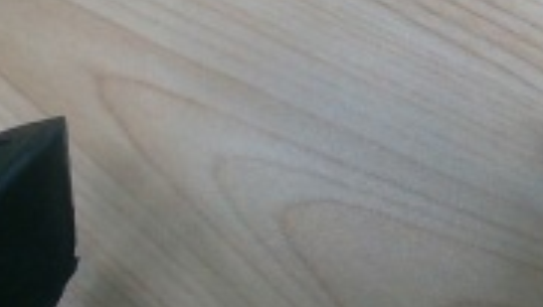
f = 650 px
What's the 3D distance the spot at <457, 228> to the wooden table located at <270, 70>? 4.5 cm
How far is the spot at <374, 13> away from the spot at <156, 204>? 5.7 cm
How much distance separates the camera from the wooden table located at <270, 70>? 12.4 cm
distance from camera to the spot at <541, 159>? 11.1 cm
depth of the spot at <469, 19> 12.5 cm
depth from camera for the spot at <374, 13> 12.8 cm
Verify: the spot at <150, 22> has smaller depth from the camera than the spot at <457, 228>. No
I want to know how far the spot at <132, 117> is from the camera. 12.2 cm
